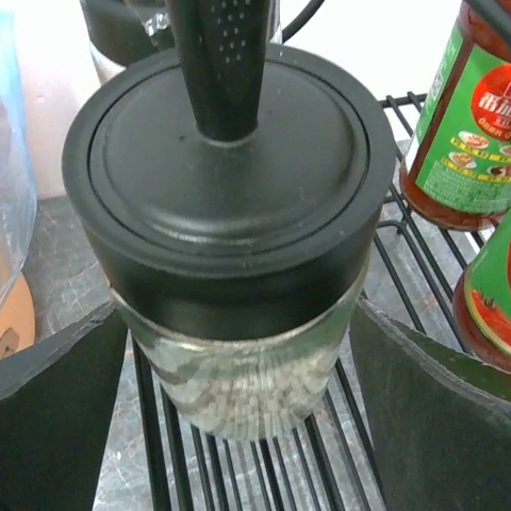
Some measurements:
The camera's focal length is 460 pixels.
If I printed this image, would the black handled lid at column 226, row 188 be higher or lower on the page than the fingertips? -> higher
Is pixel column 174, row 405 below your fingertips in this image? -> yes
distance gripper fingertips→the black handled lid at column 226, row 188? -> 77 millimetres
